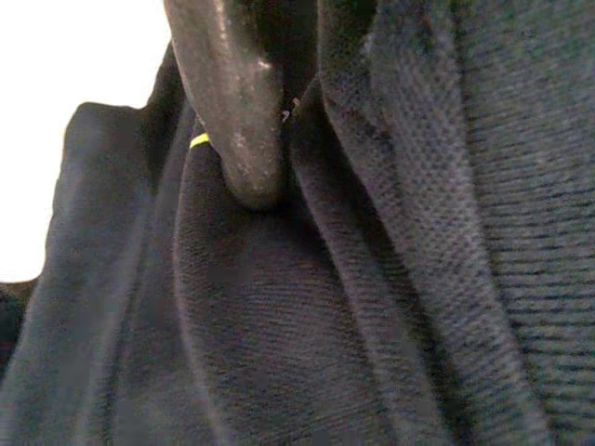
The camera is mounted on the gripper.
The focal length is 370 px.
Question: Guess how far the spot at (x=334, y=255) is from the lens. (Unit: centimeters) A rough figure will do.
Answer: Maybe 7 cm.

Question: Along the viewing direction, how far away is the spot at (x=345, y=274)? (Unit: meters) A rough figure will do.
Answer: Estimated at 0.06 m.

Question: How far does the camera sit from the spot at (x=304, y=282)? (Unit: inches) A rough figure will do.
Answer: It's roughly 3 in from the lens.

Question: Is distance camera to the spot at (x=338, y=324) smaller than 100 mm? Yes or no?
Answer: Yes.

